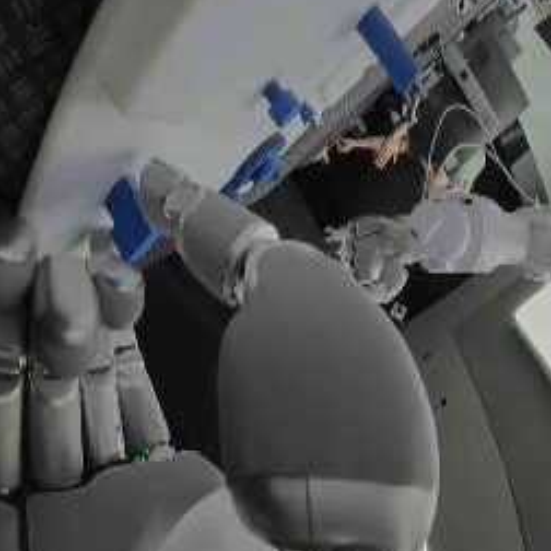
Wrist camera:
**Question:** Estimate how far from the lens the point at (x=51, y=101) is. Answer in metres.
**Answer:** about 0.054 metres

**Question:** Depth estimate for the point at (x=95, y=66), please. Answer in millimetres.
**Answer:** about 52 millimetres

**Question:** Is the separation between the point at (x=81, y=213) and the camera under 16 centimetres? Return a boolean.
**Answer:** true

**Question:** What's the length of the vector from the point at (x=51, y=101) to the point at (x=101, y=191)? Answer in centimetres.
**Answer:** about 5.4 centimetres

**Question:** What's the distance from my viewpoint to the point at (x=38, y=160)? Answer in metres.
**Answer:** about 0.063 metres

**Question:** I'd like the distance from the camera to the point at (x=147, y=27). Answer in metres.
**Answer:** about 0.048 metres

